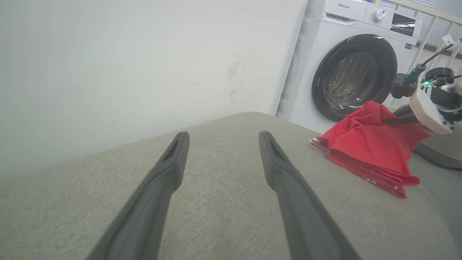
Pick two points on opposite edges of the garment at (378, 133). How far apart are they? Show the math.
Physical size: about 14.0 cm
Opposite edges: (357, 174), (391, 112)
Size in pixels = sqrt((391 - 357)^2 + (174 - 112)^2) = 71 px
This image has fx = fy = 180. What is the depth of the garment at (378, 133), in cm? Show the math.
Distance = focal length * physical size / size in pixels = 180 * 14.0 / 71 = 35.5 cm
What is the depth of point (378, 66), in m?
0.93
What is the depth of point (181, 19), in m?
0.47
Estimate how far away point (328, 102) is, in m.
1.01
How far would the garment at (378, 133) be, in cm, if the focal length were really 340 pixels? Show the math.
Distance = focal length * physical size / size in pixels = 340 * 14.0 / 71 = 67.0 cm
